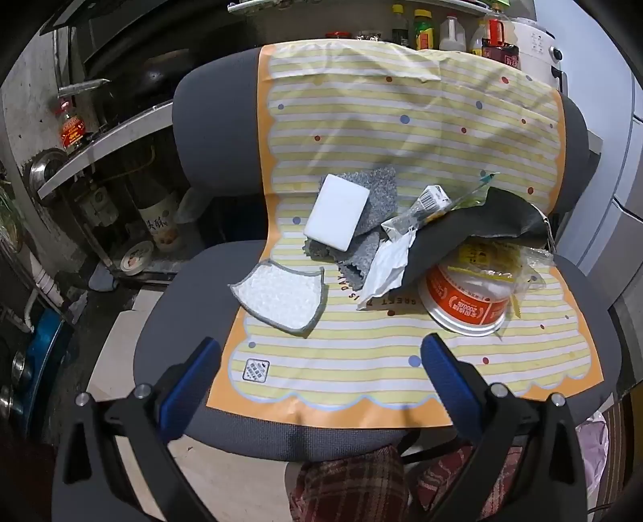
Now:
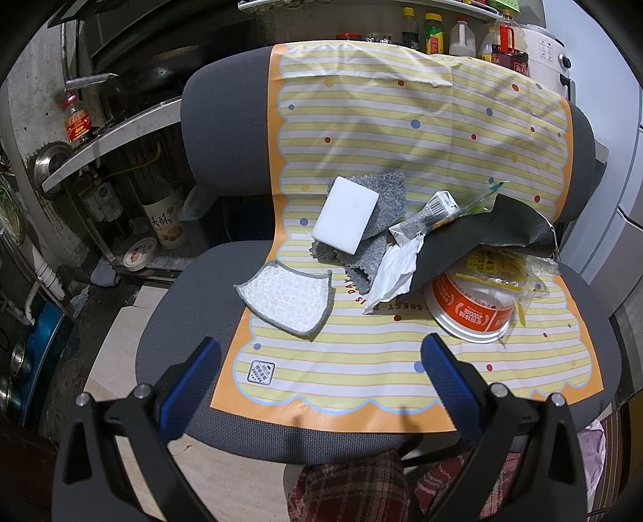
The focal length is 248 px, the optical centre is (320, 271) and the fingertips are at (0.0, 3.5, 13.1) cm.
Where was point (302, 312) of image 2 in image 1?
[296, 309]
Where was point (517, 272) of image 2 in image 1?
[510, 263]
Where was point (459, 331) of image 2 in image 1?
[454, 324]
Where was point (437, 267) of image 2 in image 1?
[428, 261]
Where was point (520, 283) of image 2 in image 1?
[514, 274]
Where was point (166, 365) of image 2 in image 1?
[166, 366]
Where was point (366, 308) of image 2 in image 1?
[360, 304]
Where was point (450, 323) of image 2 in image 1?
[444, 317]
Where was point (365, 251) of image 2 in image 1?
[357, 248]
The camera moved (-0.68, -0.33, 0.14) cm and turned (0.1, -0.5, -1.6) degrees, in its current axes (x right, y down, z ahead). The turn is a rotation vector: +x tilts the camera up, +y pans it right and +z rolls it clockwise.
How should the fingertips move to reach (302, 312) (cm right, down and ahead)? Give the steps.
Same point in image 1: (296, 309)
Lens distortion: small
Corrected for the turn = (296, 309) rotated by (-0.1, 0.5, 1.6) degrees = (297, 309)
Disparity in x = 297 - 302 = -5 px, too small to triangulate
Estimated depth: about 32.5 cm
Right of the camera = (x - centre x) * depth / focal length = (302 - 320) * 32.5 / 248 = -2.4 cm
Down from the camera = (y - centre y) * depth / focal length = (312 - 271) * 32.5 / 248 = 5.4 cm
From the fingertips = (right, down, depth) - fingertips = (-2.4, 5.4, 32.5) - (0.0, 3.5, 13.1) = (-2.4, 1.9, 19.4) cm
If I closed now, would that point be between the fingertips? no
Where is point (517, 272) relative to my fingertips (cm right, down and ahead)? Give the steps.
Same point in image 1: (510, 263)
Lens distortion: too large to triangulate
Estimated depth: about 22.0 cm
Right of the camera: about 22.7 cm
Down from the camera: about 0.1 cm
From the fingertips = (right, down, depth) - fingertips = (22.7, 0.1, 22.0) - (0.0, 3.5, 13.1) = (22.7, -3.4, 8.9) cm
If I closed now, would that point be between the fingertips? no
